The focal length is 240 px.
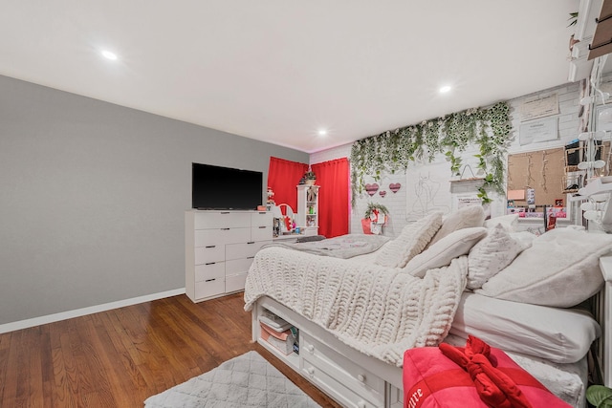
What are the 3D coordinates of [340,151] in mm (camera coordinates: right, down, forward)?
(678, -1022, 4648)

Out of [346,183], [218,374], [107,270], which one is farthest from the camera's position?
[346,183]

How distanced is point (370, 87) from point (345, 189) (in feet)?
7.17

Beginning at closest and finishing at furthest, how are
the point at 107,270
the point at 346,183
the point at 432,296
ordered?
the point at 432,296 < the point at 107,270 < the point at 346,183

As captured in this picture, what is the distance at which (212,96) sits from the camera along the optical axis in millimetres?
2725

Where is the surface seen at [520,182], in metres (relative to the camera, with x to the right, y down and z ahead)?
(2.42, -0.25, 2.70)

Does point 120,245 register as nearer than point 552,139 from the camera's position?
No

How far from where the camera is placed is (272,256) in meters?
1.97

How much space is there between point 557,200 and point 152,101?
4636 millimetres

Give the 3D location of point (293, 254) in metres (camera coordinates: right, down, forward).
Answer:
(-0.10, 0.39, 1.83)

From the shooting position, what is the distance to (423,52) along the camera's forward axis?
195 centimetres

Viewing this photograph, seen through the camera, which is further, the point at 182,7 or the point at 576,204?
the point at 576,204

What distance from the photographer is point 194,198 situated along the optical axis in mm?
3408

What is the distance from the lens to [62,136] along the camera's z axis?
266 cm

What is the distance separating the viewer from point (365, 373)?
1.31 metres

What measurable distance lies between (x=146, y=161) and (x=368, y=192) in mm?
3391

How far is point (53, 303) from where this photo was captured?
2.58 metres

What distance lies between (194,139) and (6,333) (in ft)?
9.41

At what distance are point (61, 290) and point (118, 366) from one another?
59.2 inches

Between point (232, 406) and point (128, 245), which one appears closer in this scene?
point (232, 406)

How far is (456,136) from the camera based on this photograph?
10.3 feet

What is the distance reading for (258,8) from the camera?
156 cm

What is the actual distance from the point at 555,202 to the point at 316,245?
2.52 meters
